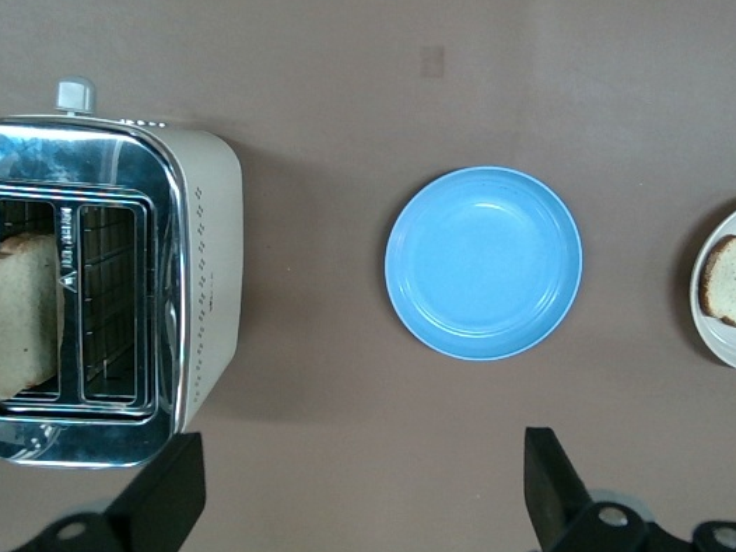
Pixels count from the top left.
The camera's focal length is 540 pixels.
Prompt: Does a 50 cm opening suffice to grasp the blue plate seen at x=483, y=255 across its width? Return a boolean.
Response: true

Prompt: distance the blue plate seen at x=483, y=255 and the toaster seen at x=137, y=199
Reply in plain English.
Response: Straight-line distance, the blue plate seen at x=483, y=255 to the toaster seen at x=137, y=199: 32.8 cm.

